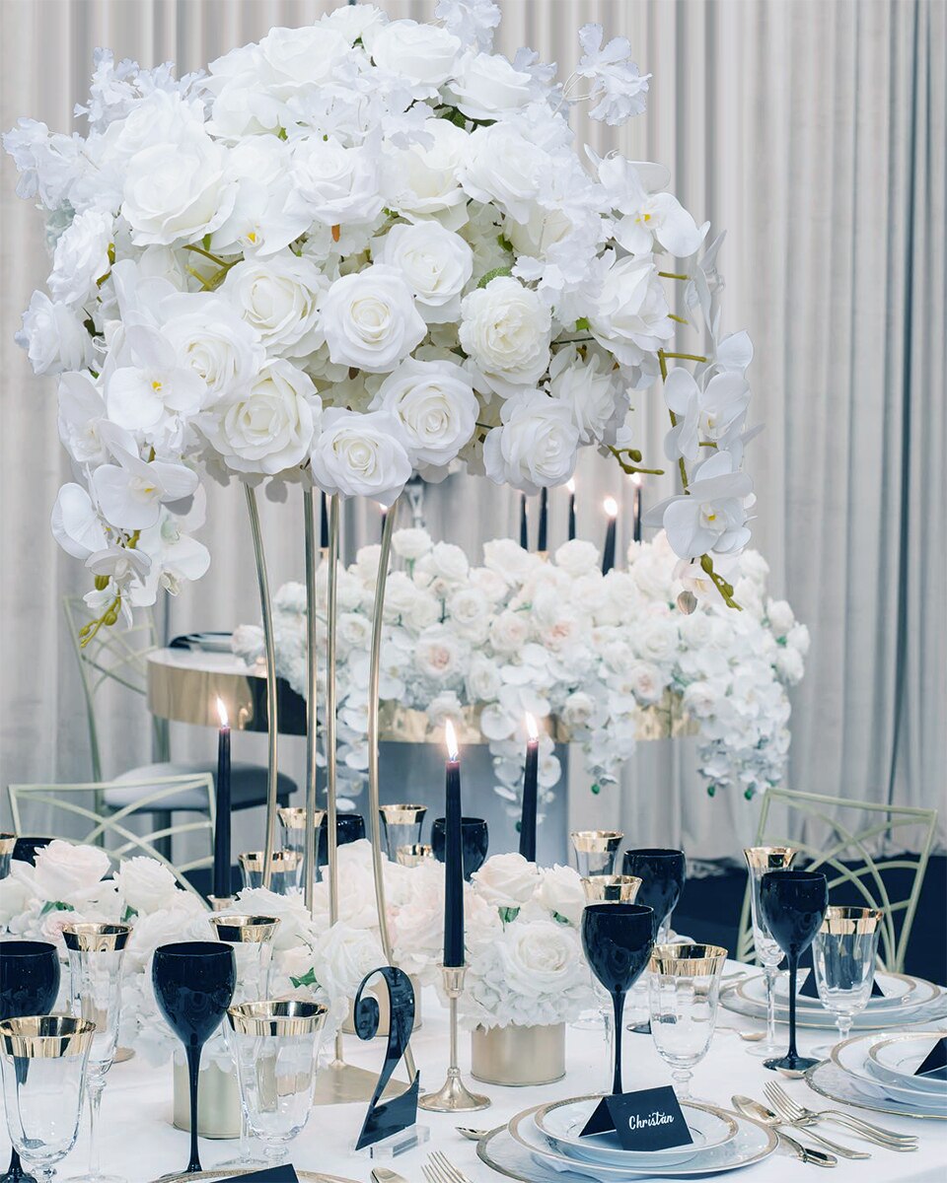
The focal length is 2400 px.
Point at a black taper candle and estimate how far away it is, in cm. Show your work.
Pixel: (454, 862)
Edges: (449, 722), (454, 963)
Size in the image = √((454 - 449)² + (963 - 722)²) = 241 px
Real size ≈ 24.4 cm
Depth = focal length · real size / size in the image = 2400 · 24.4 / 241 = 243.0 cm
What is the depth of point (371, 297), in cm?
228.5
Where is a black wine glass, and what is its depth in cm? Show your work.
Pixel: (194, 1005)
Edges: (191, 1172), (194, 940)
Size in the image = √((194 - 191)² + (1172 - 940)²) = 232 px
Real size ≈ 21.4 cm
Depth = focal length · real size / size in the image = 2400 · 21.4 / 232 = 221.4 cm
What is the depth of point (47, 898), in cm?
250.4
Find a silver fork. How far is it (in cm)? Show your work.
Pixel: (838, 1118)
Edges: (764, 1090), (916, 1148)
Size in the image = √((916 - 764)² + (1148 - 1090)²) = 163 px
Real size ≈ 16.5 cm
Depth = focal length · real size / size in the image = 2400 · 16.5 / 163 = 242.9 cm
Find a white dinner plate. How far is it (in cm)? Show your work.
Pixel: (610, 1146)
Edges: (539, 1131), (733, 1136)
Size in the image = √((733 - 539)² + (1136 - 1131)²) = 194 px
Real size ≈ 18.8 cm
Depth = focal length · real size / size in the image = 2400 · 18.8 / 194 = 232.6 cm
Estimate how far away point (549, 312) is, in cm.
236.2
